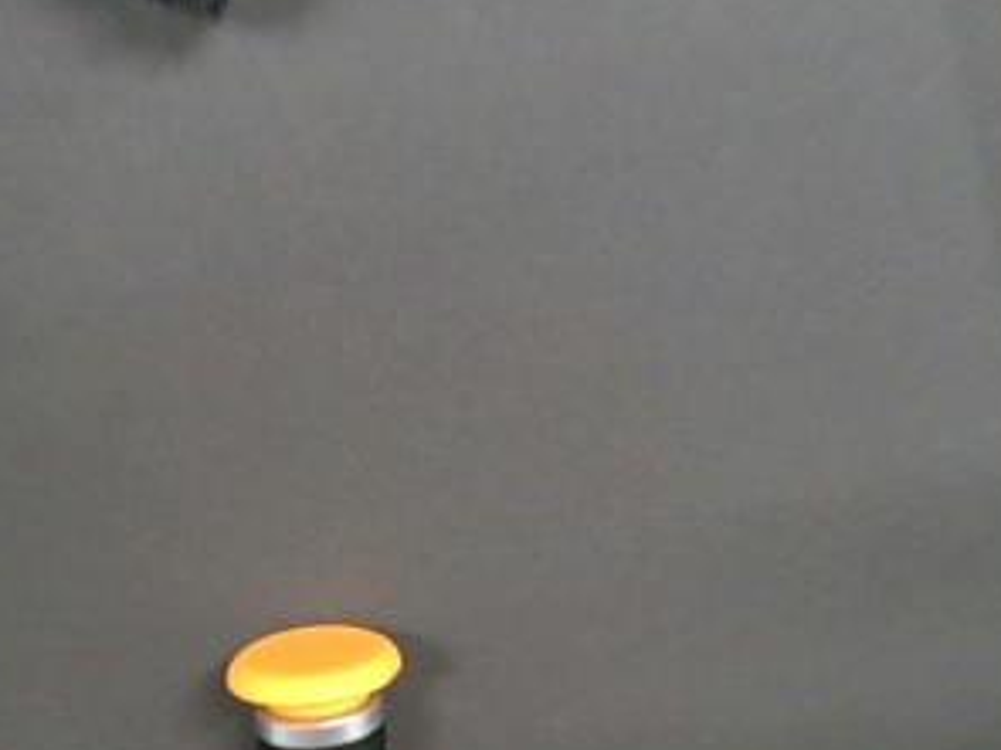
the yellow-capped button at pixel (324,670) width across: 3.9 centimetres
